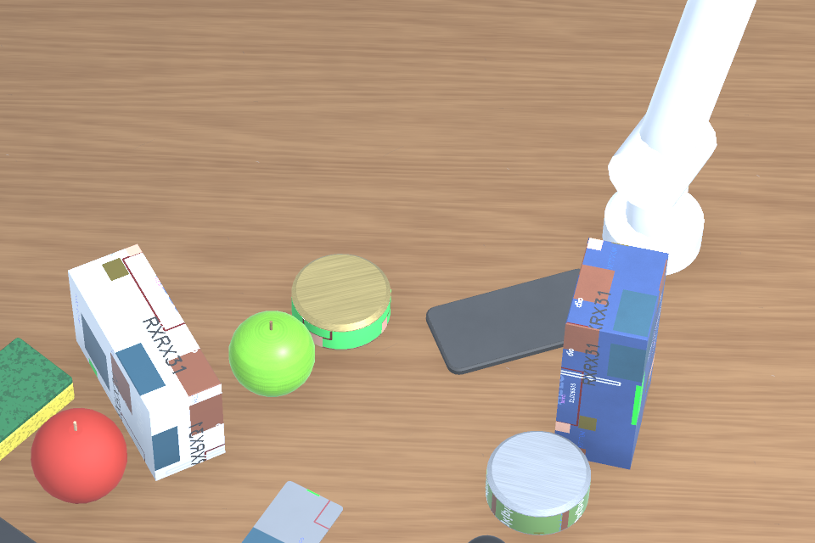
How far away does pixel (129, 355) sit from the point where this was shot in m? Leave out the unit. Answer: 2.26
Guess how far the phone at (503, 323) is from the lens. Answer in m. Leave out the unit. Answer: 2.40
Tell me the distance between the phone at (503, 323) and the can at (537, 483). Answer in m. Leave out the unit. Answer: 0.19
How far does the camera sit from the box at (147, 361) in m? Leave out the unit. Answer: 2.26
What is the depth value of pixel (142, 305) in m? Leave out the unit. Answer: 2.29
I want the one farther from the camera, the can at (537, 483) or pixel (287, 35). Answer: pixel (287, 35)
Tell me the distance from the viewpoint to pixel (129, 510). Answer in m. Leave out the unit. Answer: 2.28
